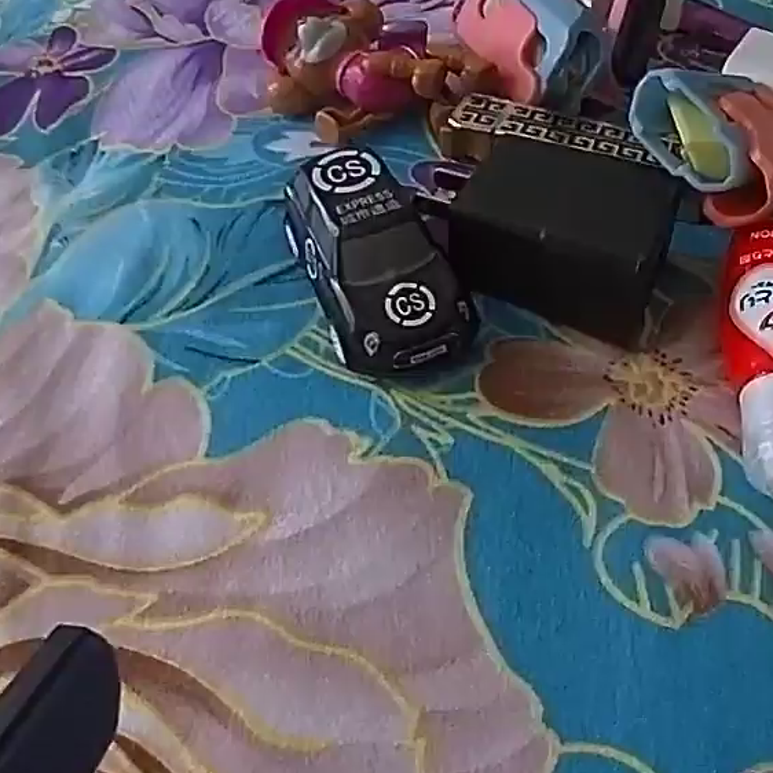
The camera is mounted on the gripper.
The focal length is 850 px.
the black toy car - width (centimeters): 3.1
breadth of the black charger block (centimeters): 5.3
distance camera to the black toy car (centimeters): 19.5
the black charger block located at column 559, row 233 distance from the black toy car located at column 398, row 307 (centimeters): 4.2
